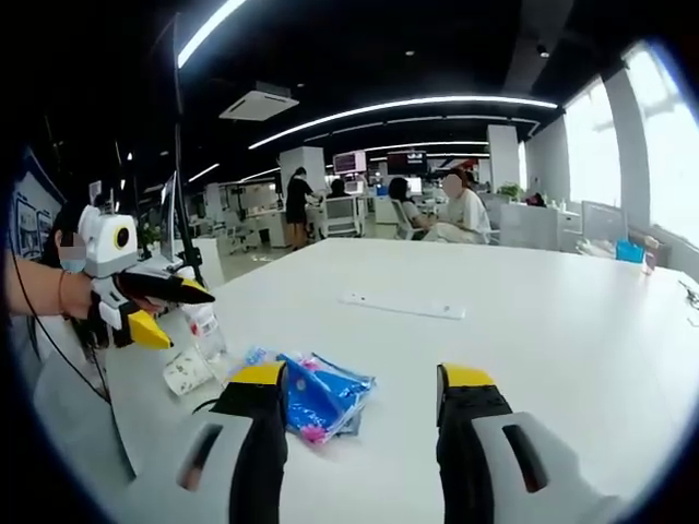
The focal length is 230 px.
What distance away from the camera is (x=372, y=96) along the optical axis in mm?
3200

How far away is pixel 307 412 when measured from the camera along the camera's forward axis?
0.23 metres

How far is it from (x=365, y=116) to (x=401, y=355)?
5.26 m

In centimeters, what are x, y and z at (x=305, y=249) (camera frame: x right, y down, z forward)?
(-26.1, -7.5, 106.1)

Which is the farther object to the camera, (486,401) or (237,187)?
(237,187)

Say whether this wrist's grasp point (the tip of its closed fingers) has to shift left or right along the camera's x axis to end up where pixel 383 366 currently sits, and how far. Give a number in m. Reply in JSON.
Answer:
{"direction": "right", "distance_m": 0.024}

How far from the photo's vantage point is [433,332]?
1.300 feet

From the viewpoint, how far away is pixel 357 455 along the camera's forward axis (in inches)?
7.41

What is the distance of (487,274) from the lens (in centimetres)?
61.0

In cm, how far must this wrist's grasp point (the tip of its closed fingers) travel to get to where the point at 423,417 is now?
18.0

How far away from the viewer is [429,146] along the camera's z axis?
16.781ft

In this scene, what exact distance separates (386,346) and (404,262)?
43.2 cm

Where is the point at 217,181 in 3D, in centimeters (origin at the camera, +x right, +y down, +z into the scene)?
(-359.6, -210.9, 470.9)

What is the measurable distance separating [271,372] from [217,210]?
237.38 inches

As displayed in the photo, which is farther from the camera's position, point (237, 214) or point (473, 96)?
point (237, 214)

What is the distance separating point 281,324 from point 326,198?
287.1 cm

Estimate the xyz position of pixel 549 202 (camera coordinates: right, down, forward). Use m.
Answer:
(2.647, -0.882, 2.324)

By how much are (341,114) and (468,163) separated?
3359 millimetres

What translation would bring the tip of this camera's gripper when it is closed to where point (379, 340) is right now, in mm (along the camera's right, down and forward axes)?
(22, 78, 267)

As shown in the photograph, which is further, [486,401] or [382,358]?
[382,358]

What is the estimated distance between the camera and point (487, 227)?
1910 mm

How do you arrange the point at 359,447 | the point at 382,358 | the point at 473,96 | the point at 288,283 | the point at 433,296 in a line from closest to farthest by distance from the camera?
1. the point at 359,447
2. the point at 382,358
3. the point at 433,296
4. the point at 288,283
5. the point at 473,96

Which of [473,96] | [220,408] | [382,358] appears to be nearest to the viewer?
[220,408]

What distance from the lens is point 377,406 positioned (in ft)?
0.84

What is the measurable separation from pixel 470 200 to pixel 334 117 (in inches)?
134.23

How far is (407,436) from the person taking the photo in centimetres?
20.8

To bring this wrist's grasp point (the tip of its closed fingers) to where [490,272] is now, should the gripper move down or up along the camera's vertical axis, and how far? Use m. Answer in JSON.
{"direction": "up", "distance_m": 0.034}
